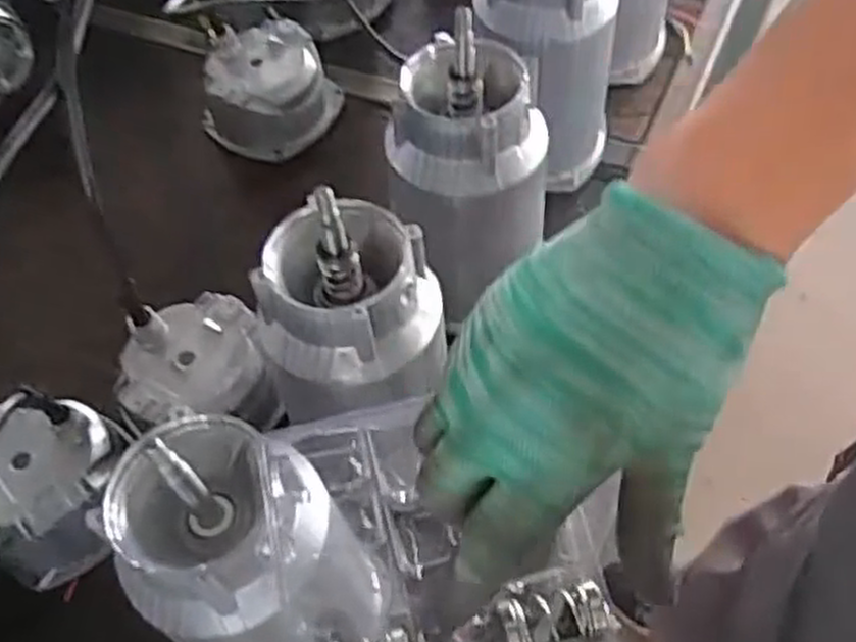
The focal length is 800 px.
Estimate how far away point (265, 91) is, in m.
0.785
